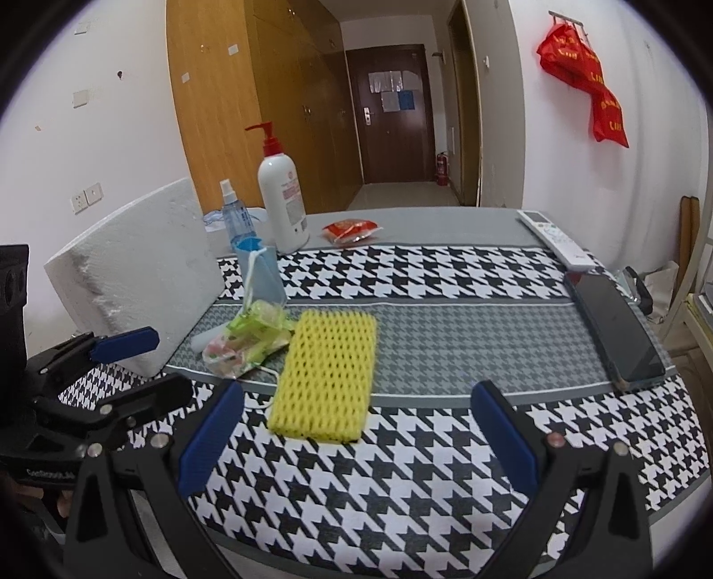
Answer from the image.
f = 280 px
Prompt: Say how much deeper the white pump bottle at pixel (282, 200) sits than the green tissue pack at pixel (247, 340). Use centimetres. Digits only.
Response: 13.7

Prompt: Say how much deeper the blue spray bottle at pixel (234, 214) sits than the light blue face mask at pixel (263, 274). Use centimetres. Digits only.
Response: 15.4

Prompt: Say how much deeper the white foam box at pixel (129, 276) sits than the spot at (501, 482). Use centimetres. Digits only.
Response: 7.0

